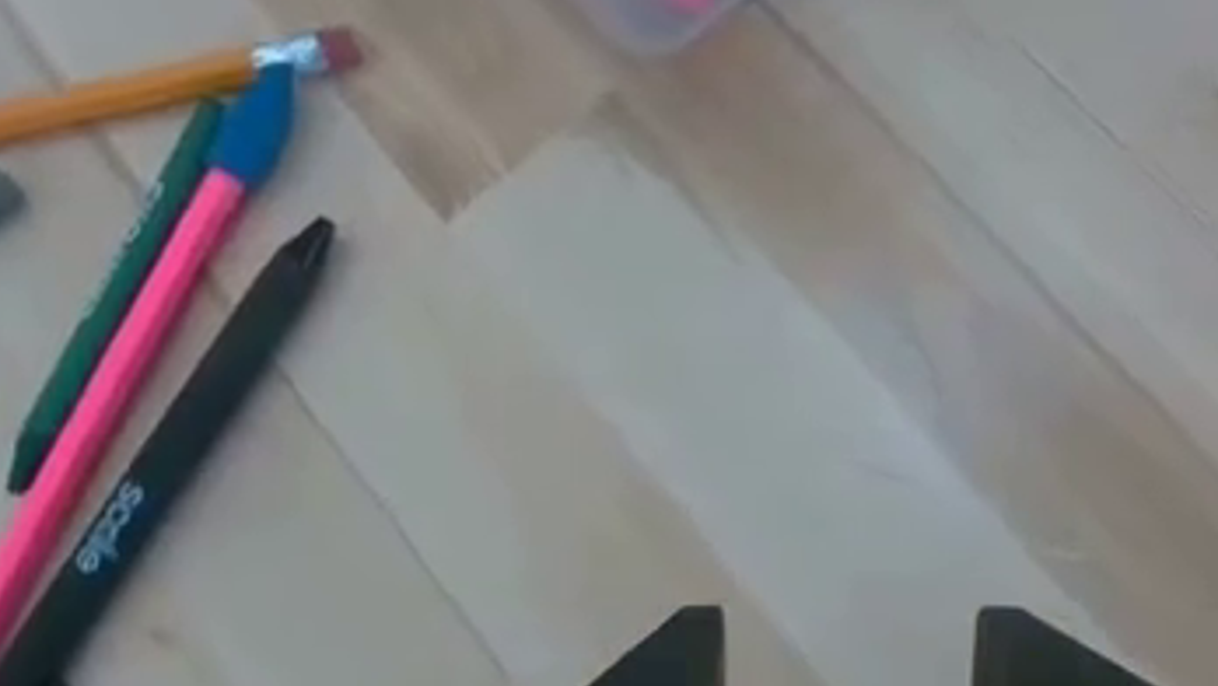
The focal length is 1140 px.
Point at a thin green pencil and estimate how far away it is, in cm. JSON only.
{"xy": [187, 166], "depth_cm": 23.2}
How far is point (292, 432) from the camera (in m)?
0.225
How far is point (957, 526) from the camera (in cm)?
20.9
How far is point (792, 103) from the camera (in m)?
0.228
